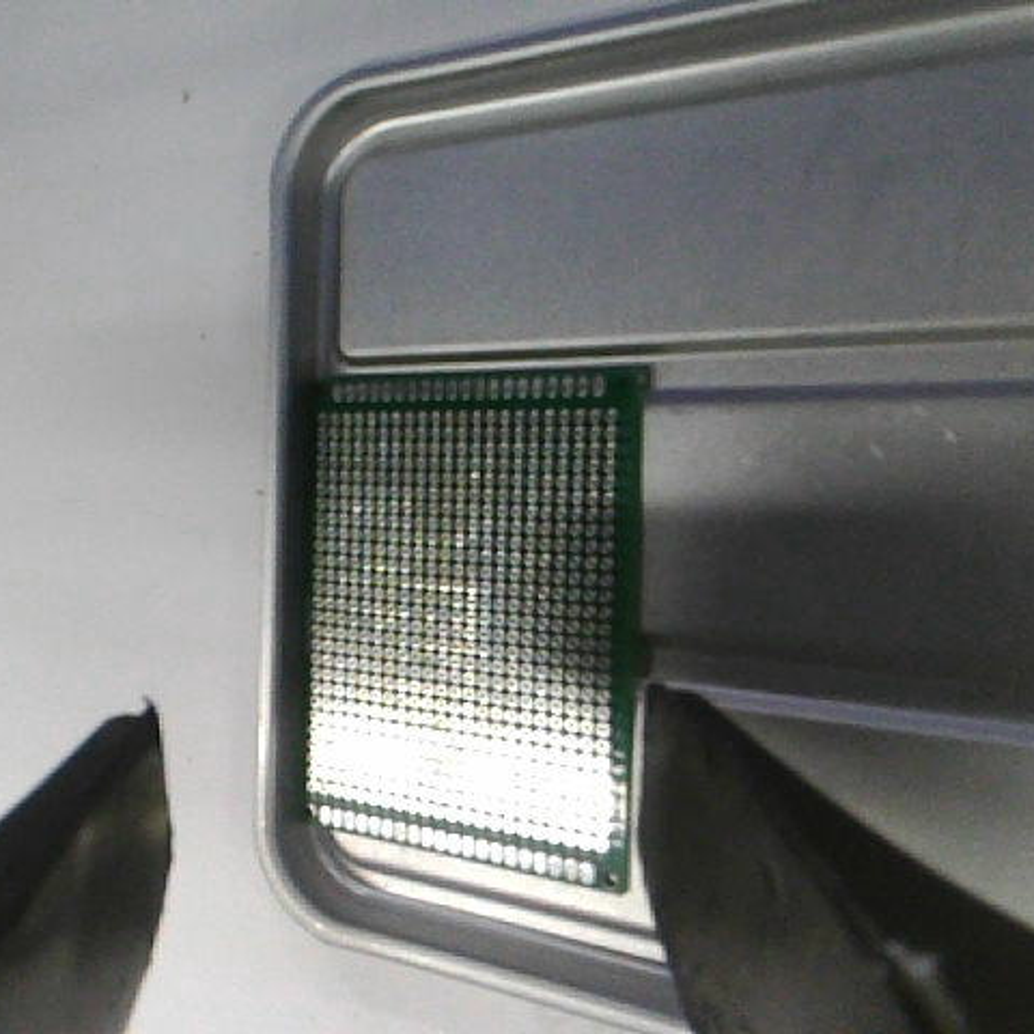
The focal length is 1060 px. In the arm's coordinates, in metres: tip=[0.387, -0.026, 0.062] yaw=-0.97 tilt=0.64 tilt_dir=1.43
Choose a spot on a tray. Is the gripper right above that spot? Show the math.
Tray: pixel (304, 259)
Spot straight below the gripper: (577, 712)
Gap right in the picture: about -0.045 m
Gap up in the picture: about 0.077 m
Picture right, in the arm's axes = (cos(yaw), sin(yaw)) = (cos(-0.97), sin(-0.97)) = (0.565, -0.825)
Picture up, in the arm's axes = (-sin(yaw), cos(yaw)) = (0.825, 0.565)
Move = gap right * picture right + gap up * picture up = -0.045 * (0.565, -0.825) + 0.077 * (0.825, 0.565) = (0.038, 0.081) m
Goal = tip + move = (0.387, -0.026) + (0.038, 0.081) = (0.425, 0.055) m
Distance to move = sqrt(0.038^2 + 0.081^2) = 0.089 m
Lined up (within 0.02 m)? 0.089 >= 0.02, so no
